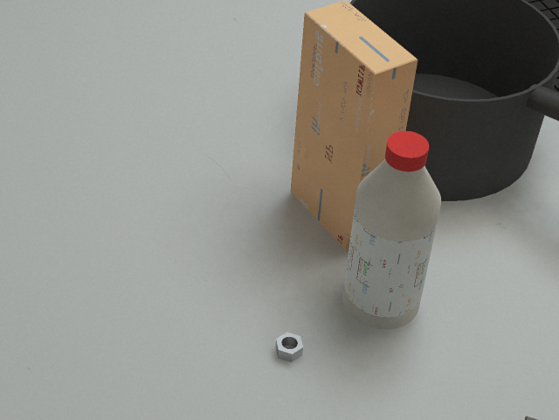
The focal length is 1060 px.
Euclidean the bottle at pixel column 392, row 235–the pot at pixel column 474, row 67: 36.2cm
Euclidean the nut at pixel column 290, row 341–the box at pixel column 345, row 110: 18.5cm
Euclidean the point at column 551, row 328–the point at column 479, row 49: 32.9cm
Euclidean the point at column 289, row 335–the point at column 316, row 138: 16.9cm
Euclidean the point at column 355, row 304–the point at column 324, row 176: 11.8cm
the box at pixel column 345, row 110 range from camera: 82.8cm
